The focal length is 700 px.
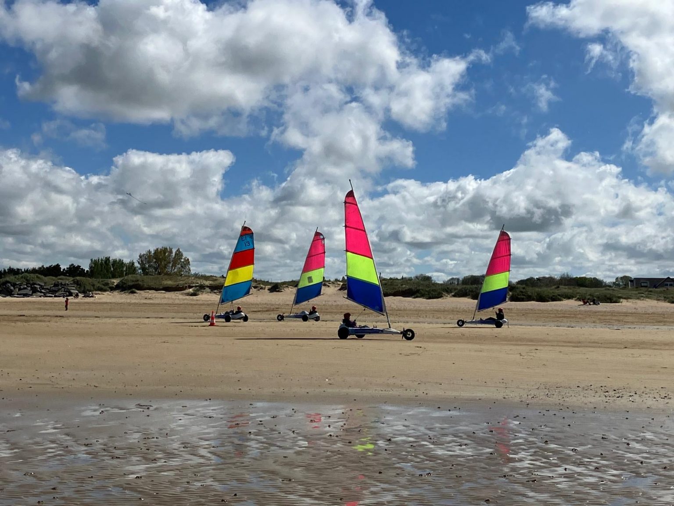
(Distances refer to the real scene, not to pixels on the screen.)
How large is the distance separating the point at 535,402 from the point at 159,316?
28.9m

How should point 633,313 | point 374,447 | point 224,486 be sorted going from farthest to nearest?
point 633,313 > point 374,447 > point 224,486

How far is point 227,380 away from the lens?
13.7 metres

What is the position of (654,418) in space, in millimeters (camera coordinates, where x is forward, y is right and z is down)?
(10133, 4607, 2401)

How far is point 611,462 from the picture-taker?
7.57 meters

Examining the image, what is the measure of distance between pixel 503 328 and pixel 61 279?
187ft

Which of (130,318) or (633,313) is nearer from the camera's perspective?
(130,318)

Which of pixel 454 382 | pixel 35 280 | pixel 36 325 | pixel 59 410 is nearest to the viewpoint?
pixel 59 410

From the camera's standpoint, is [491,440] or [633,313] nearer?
[491,440]

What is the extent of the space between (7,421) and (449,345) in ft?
46.9

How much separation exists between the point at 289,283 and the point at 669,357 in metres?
49.4

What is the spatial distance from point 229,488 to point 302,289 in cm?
3230

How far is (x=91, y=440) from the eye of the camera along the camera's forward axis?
8.38m

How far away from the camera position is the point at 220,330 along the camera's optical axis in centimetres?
2670

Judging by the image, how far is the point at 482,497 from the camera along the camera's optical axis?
6.25m

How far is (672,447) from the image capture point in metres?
8.25

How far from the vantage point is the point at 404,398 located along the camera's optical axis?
11984 millimetres

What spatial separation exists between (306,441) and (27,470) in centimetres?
310

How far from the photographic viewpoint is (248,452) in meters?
7.88

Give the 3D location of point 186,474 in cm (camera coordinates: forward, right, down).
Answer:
(689, -149, 218)

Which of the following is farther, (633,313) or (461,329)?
(633,313)

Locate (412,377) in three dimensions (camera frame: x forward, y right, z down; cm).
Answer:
(1434, 155, 254)

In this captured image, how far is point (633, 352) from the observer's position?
19.5 metres
